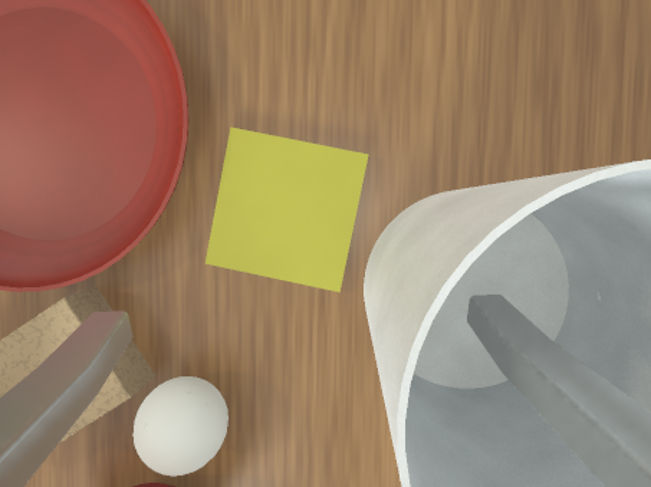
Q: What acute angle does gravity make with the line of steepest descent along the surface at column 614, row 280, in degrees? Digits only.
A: 0
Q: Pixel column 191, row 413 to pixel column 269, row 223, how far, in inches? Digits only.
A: 3.4
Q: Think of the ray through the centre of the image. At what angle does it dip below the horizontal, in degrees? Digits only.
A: 84
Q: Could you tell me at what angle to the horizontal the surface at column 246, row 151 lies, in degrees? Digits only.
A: 0
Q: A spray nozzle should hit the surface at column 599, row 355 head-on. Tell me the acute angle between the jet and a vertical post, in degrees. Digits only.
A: 90
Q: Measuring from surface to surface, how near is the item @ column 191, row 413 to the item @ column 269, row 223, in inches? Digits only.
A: 2.1
